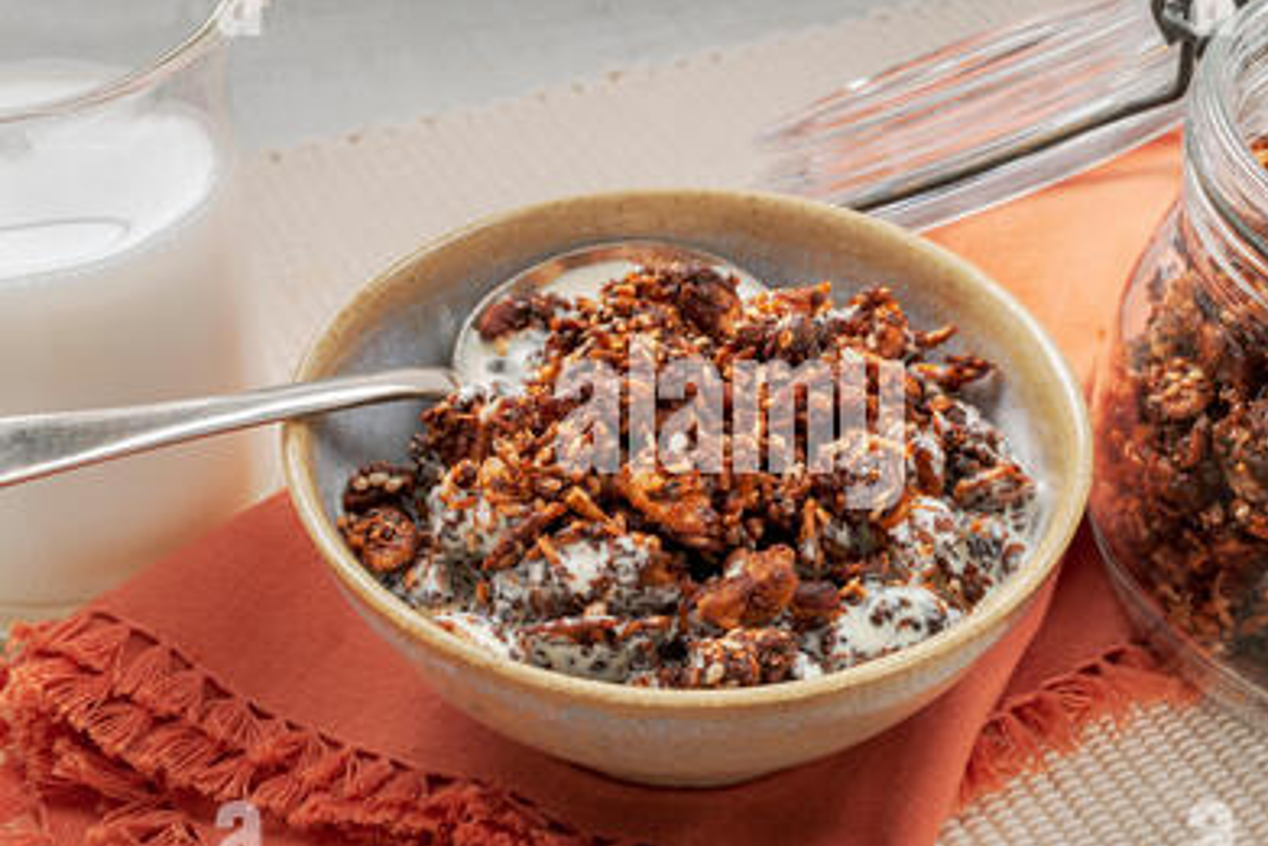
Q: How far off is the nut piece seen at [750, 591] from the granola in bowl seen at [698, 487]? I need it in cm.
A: 2.3 cm
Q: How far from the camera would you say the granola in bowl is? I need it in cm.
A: 44.0 cm
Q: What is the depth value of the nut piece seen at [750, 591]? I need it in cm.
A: 42.9 cm
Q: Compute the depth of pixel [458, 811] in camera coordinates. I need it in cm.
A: 45.5 cm
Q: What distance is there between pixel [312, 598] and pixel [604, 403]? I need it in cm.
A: 8.4 cm
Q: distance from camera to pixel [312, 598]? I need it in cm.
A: 49.7 cm
